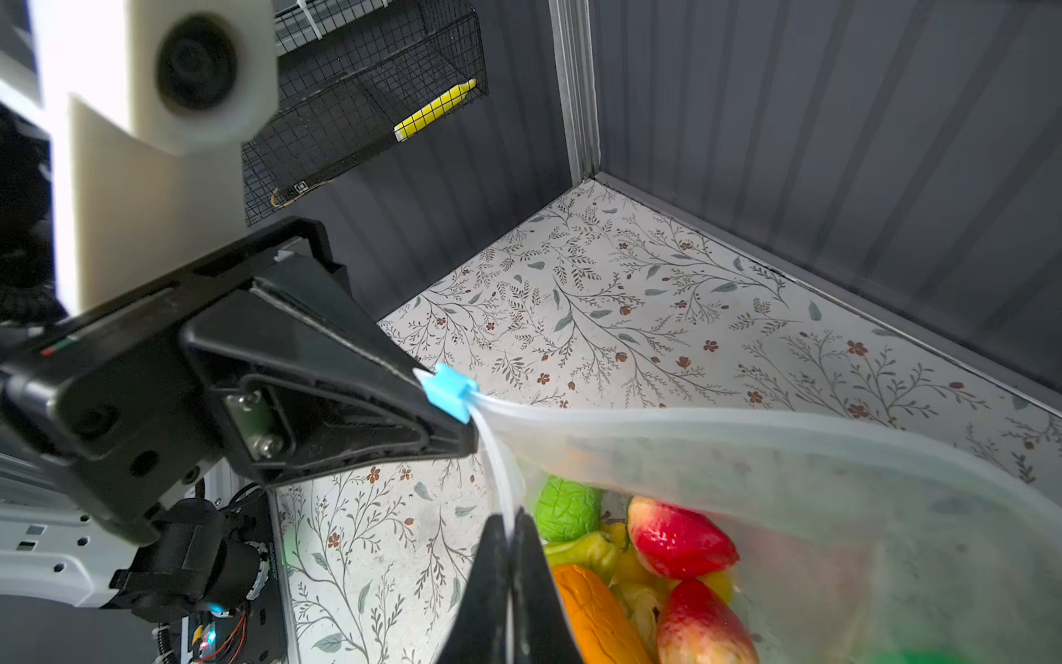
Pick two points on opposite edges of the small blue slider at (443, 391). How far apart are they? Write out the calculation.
True size ≈ 1.1 cm
Opposite edges: (435, 405), (456, 371)
Apparent size = √((456 - 435)² + (405 - 371)²) = 40 px
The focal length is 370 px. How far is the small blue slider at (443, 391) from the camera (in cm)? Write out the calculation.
Depth = focal length × true size / apparent size = 370 × 1.1 / 40 = 10.2 cm
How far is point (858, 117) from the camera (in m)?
0.380
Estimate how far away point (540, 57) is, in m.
0.628
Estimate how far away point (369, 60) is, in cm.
49.0
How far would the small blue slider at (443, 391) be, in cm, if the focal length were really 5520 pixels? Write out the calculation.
Depth = focal length × true size / apparent size = 5520 × 1.1 / 40 = 151.8 cm
